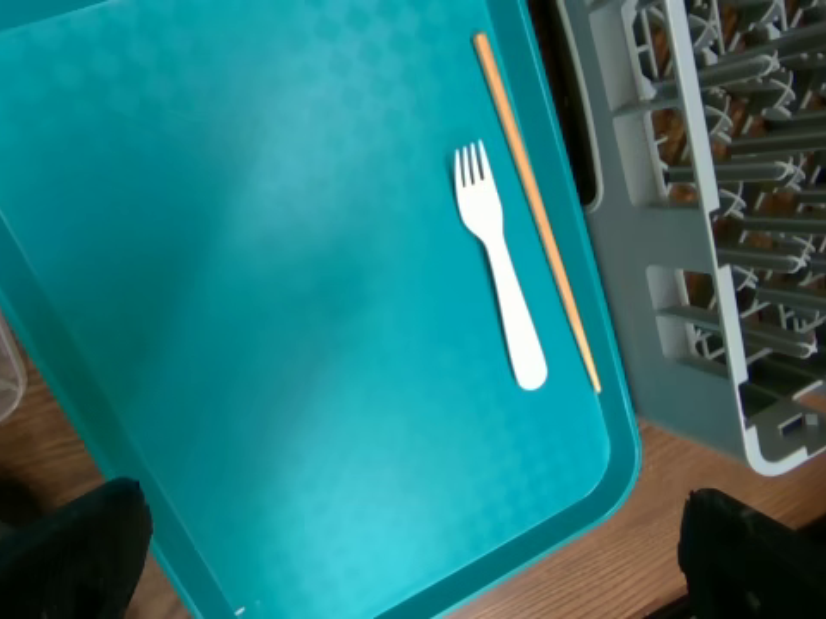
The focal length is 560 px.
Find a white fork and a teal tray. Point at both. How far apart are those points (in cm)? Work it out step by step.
White fork: at (477, 195), depth ≈ 32.4 cm
Teal tray: at (179, 153), depth ≈ 28.0 cm
Offset in the image plane ≈ 15.5 cm
Depth offset = 32.4 - 28.0 = 4.4 cm
Distance = √(offset in the image plane² + depth offset²) = √(15.5² + 4.4²) = 16.1 cm
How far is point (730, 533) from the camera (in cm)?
8.1
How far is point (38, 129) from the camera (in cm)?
25.9
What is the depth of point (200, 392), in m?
0.306
